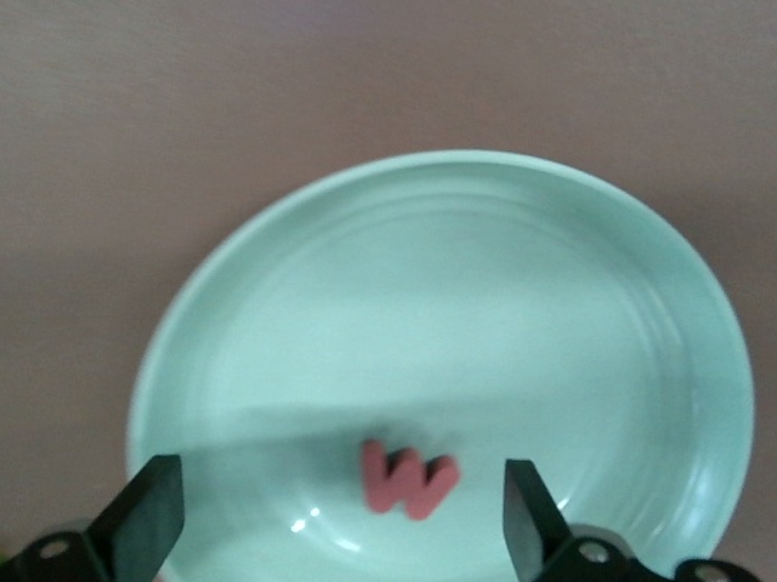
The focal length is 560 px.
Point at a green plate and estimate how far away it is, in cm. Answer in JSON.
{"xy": [484, 308], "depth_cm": 18.6}
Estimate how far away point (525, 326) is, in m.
0.188
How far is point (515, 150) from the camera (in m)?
0.180
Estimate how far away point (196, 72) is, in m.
0.170
